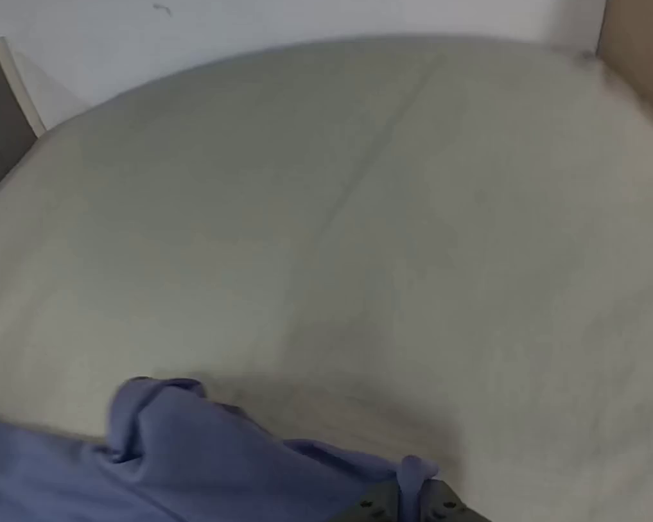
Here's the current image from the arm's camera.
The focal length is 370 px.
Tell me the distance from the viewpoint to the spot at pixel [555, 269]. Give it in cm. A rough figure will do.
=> 18 centimeters.
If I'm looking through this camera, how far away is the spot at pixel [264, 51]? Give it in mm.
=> 711 millimeters.
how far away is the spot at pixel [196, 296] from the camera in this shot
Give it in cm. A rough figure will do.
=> 22 centimeters.
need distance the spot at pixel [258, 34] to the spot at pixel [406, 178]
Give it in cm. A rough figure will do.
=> 69 centimeters.
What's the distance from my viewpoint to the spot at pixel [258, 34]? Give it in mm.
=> 734 millimeters.
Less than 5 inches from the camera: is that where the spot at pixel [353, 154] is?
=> No.
